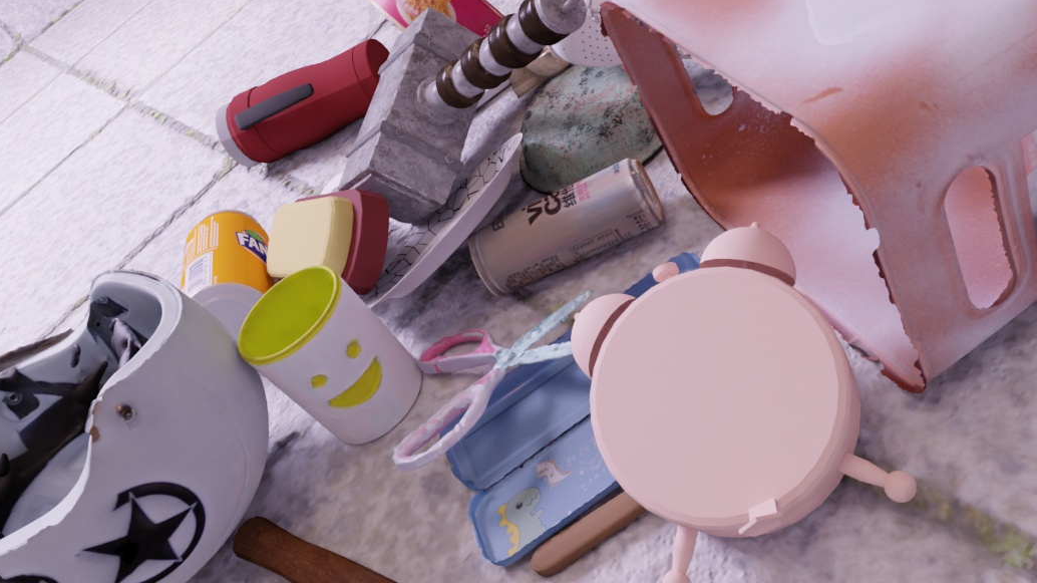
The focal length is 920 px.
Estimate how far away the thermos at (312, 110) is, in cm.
100.9
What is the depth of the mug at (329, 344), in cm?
64.8
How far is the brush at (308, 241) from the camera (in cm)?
77.3
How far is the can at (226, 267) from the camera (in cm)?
83.1
